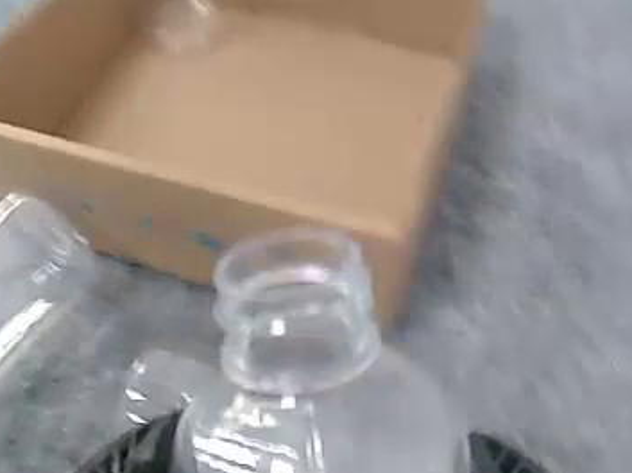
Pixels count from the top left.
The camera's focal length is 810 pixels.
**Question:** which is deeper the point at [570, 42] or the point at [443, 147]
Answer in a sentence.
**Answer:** My answer is the point at [570, 42].

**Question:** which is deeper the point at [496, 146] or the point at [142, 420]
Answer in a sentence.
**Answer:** My answer is the point at [496, 146].

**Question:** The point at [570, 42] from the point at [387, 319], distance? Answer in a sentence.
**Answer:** I get 18.4 centimetres.

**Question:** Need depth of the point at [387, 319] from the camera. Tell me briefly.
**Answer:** Around 26.8 centimetres.

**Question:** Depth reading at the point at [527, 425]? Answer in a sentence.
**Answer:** It's 25.2 centimetres away.

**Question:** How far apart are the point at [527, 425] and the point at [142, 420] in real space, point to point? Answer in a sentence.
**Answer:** The distance is about 12.2 centimetres.

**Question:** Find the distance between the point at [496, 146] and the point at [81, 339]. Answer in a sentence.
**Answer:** It's about 18.0 centimetres.

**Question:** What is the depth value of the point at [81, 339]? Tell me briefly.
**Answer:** Close to 27.0 centimetres.

